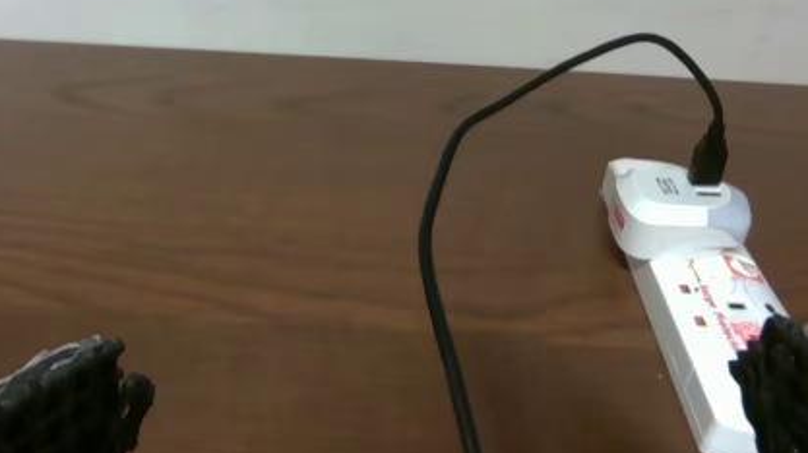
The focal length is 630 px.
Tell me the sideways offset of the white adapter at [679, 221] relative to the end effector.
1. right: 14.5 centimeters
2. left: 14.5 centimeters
1. right: 14.5 centimeters

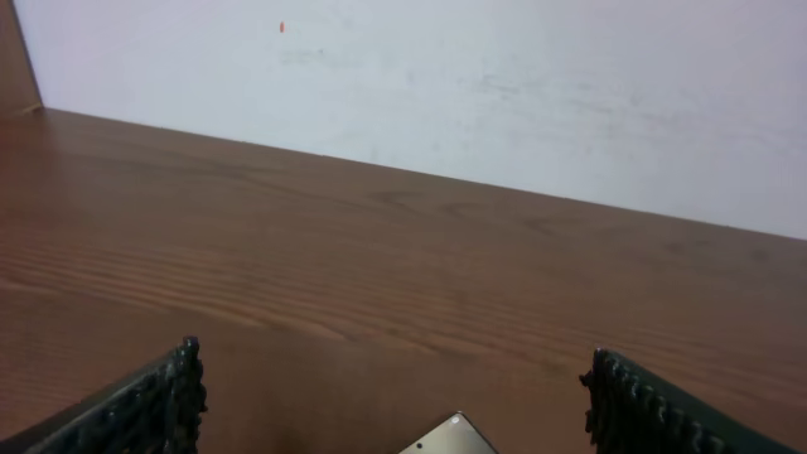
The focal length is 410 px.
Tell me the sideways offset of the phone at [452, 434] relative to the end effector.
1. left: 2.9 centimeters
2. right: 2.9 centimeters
2. right: 2.9 centimeters

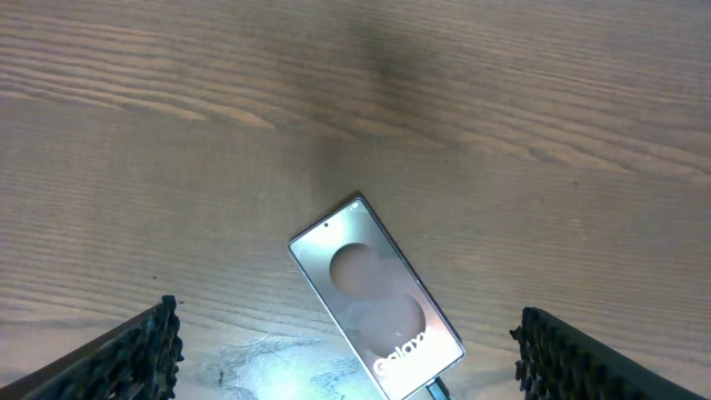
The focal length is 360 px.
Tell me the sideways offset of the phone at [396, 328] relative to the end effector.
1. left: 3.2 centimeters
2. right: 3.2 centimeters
2. right: 3.2 centimeters

